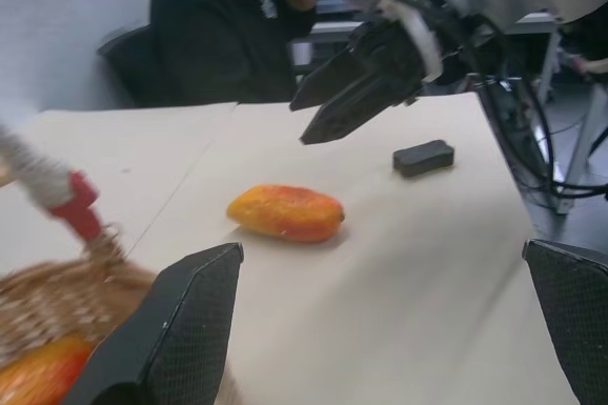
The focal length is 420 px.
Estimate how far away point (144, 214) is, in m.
0.474
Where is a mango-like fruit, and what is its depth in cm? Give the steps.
Location: (298, 214)
Opposite edges: (230, 203), (341, 221)
Size in the image = √((341 - 230)² + (221 - 203)²) = 112 px
Physical size ≈ 10.5 cm
Distance from the camera = focal length × physical size / size in the image = 420 × 10.5 / 112 = 39.4 cm
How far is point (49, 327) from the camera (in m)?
0.276
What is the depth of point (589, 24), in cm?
28.3
